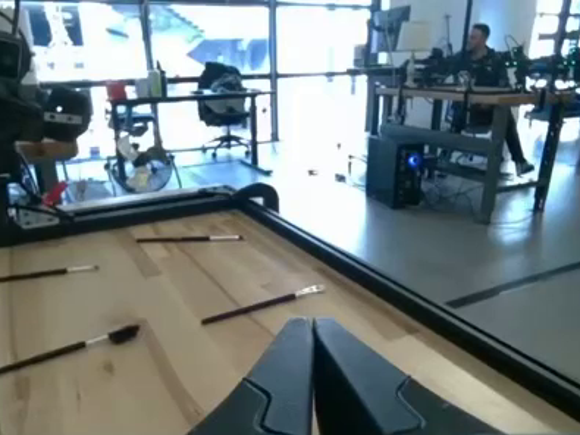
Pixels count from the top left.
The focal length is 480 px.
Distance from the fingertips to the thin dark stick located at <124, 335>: 36.6 centimetres.
